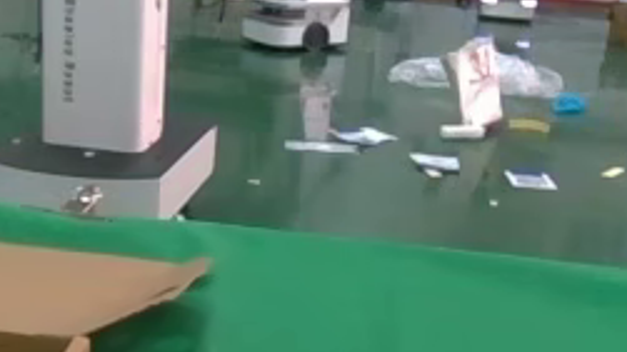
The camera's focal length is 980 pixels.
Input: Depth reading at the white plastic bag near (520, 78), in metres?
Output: 4.937 m.
